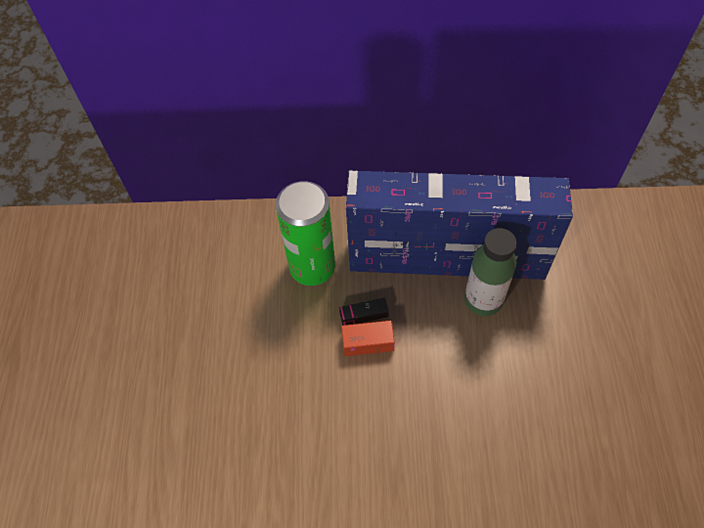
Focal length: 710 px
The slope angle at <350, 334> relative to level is 0°.
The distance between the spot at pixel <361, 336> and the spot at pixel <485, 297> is 14 cm.
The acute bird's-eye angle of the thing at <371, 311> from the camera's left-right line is 12°.
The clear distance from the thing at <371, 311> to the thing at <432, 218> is 4 cm.
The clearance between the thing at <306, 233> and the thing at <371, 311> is 4 cm.
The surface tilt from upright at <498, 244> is 90°.
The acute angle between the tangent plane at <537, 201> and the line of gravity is 90°.
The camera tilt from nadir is 29°.
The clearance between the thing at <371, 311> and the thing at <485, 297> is 9 cm.
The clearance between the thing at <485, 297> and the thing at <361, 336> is 9 cm.
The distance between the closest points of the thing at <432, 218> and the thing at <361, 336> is 7 cm.
